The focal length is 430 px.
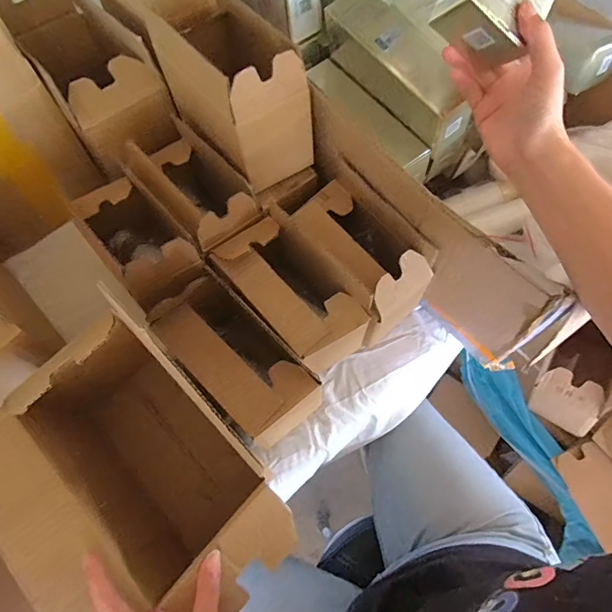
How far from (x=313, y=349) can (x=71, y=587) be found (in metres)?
0.291

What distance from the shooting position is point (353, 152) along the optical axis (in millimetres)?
487

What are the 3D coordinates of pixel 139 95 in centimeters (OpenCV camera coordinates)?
(-22.4, -28.2, 57.2)

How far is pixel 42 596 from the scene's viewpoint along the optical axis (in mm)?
326

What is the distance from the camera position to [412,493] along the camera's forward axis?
23.52 inches

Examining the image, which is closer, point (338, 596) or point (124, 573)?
point (124, 573)

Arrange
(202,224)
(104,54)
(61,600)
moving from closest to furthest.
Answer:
(61,600), (202,224), (104,54)

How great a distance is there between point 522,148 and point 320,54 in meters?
0.324

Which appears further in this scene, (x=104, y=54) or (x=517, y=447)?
(x=517, y=447)

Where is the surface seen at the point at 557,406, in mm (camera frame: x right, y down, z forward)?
(412, 164, 697)

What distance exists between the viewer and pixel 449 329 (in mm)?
592

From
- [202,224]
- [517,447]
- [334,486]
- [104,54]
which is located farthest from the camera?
[334,486]

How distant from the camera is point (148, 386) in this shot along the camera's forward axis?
1.776ft

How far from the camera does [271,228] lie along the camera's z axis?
0.511 metres

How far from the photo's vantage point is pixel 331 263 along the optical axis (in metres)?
0.471

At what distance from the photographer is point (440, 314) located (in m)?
0.579

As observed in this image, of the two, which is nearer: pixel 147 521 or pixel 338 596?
pixel 147 521

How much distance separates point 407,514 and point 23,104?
0.724 m

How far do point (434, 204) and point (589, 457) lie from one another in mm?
558

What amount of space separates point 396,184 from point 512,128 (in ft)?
0.406

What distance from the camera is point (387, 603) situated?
40.0 cm

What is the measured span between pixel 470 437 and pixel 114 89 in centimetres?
98.7

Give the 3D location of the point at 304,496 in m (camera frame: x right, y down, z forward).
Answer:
(-0.005, 0.469, 1.050)
